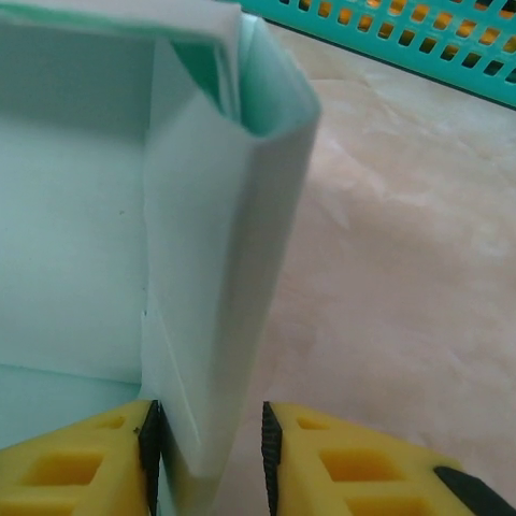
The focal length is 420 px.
Fingertips to the basket located at (488, 48): how far?
A. 20.7 cm
B. 39.6 cm
A.
